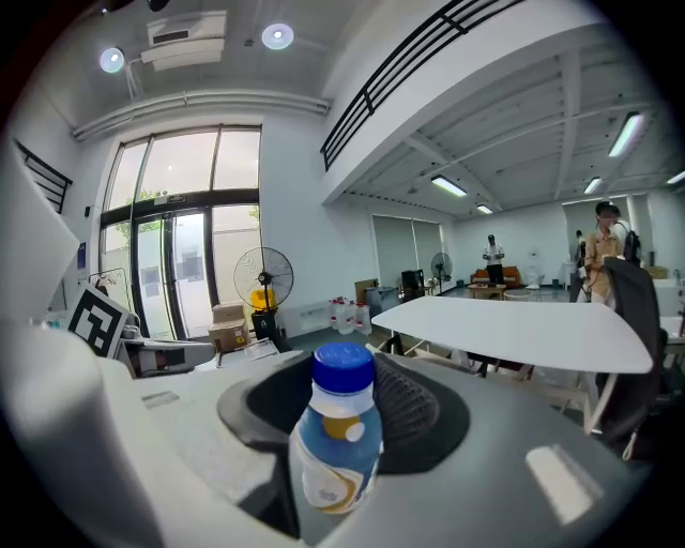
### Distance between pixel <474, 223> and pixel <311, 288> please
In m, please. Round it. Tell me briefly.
The 3D distance between pixel <474, 223> and pixel <311, 288> comes to 6.0 meters.

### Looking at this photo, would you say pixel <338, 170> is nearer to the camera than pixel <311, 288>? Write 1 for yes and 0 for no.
1

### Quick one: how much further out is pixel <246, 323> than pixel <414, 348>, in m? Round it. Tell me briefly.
Compared with pixel <414, 348>, pixel <246, 323> is farther from the lens by 1.2 meters.

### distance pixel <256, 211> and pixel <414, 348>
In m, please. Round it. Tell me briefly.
Pixel <256, 211> and pixel <414, 348> are 3.3 meters apart.

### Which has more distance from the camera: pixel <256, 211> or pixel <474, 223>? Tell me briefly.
For pixel <474, 223> versus pixel <256, 211>, the deeper object is pixel <474, 223>.

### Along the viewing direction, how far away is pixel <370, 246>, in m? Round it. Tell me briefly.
The distance between the lens and pixel <370, 246> is 3.7 meters.

